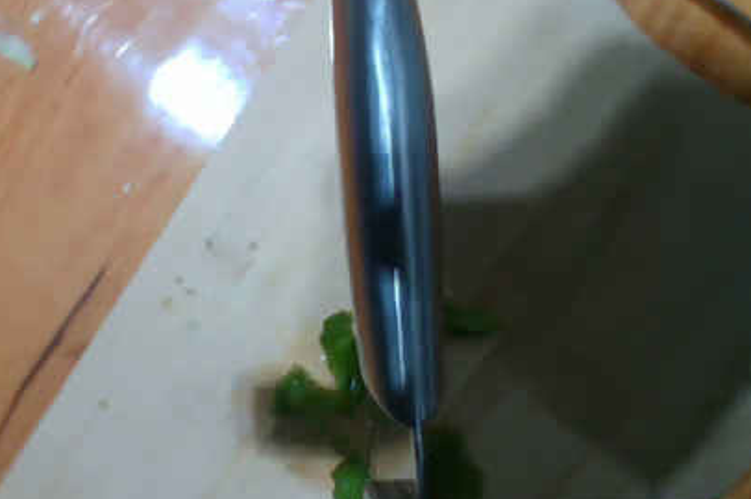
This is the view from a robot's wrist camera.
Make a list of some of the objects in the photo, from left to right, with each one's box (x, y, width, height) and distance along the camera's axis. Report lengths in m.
1. green leafy vegetable piece: [268, 366, 87, 92]; 0.326 m
2. green leafy vegetable piece: [320, 310, 46, 95]; 0.315 m
3. green leafy vegetable piece: [444, 301, 57, 37]; 0.318 m

